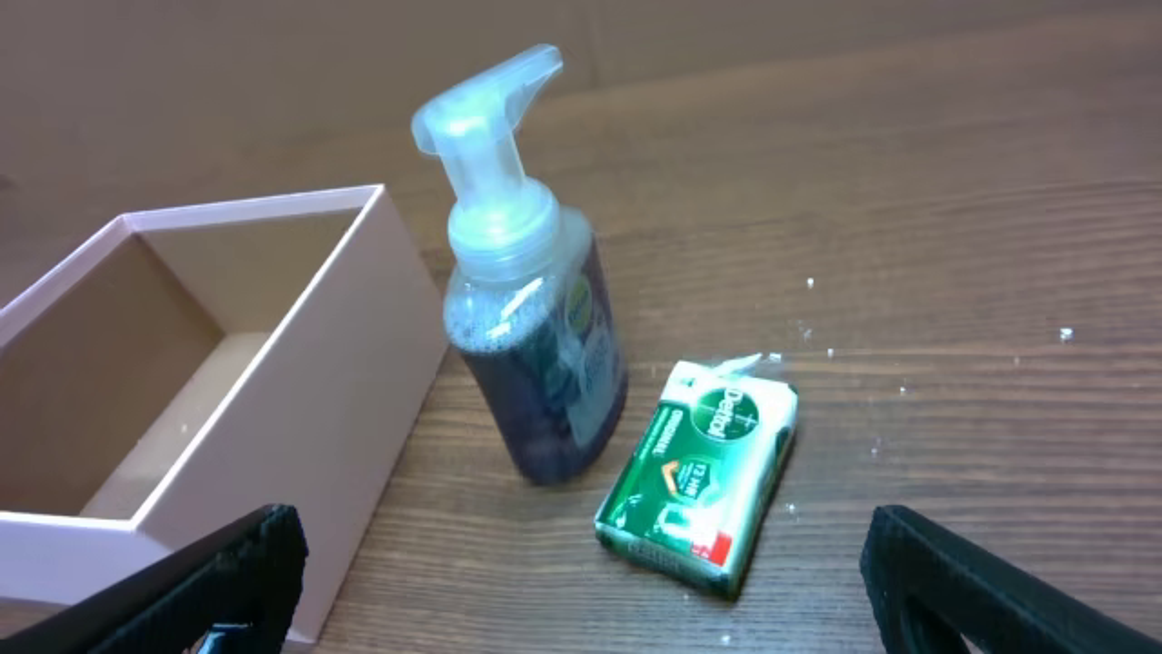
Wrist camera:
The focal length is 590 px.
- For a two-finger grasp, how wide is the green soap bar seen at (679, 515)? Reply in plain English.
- I'd say 0.054 m.
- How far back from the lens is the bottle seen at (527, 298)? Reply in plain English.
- Approximately 0.213 m.
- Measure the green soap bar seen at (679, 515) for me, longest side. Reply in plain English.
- It measures roughly 0.085 m.
